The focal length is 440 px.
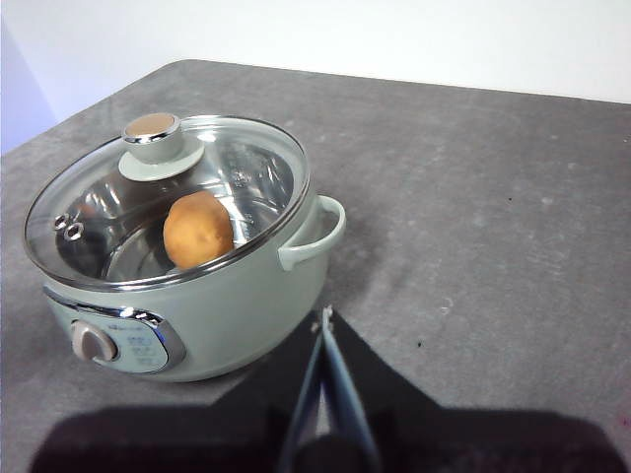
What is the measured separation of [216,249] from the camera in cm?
39.4

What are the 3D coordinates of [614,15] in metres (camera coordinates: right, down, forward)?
(0.399, -0.302, 0.606)

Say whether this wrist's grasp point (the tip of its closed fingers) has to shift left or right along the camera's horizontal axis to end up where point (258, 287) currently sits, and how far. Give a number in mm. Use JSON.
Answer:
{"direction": "left", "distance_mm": 49}

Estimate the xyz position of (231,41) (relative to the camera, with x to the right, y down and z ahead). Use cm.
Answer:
(-19.7, -41.4, 95.4)

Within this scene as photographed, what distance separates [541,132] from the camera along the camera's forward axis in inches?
24.74

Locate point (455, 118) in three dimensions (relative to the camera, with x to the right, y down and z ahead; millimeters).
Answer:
(205, -180, 689)

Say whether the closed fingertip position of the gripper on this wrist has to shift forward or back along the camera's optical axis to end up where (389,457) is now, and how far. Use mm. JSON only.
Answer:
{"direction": "back", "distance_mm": 71}

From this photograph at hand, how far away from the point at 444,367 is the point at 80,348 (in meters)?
0.287

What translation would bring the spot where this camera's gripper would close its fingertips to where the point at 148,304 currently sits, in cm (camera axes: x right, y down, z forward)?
(-12.1, 2.3, 17.6)

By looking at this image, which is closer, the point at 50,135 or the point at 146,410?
the point at 146,410

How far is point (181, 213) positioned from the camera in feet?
1.328

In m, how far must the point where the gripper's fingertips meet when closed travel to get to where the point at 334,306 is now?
0.311

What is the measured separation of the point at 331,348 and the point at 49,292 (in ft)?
1.003

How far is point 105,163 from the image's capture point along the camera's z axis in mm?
428

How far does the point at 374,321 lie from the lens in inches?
16.65

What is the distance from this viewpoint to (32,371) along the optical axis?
0.424 m

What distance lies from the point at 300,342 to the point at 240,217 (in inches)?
14.98

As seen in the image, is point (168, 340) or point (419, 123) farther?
point (419, 123)

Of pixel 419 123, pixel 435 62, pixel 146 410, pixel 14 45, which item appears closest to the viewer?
pixel 146 410

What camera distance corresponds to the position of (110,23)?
1.088 metres

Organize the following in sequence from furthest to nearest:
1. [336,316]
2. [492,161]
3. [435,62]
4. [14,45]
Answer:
[14,45] > [435,62] > [492,161] > [336,316]

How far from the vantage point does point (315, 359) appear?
0.109m

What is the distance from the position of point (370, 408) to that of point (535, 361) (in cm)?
34.9

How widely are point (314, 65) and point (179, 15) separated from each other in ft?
1.103

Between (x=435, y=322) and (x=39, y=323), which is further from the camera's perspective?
(x=39, y=323)

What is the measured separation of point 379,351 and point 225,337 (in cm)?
13.8

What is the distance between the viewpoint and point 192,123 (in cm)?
45.2
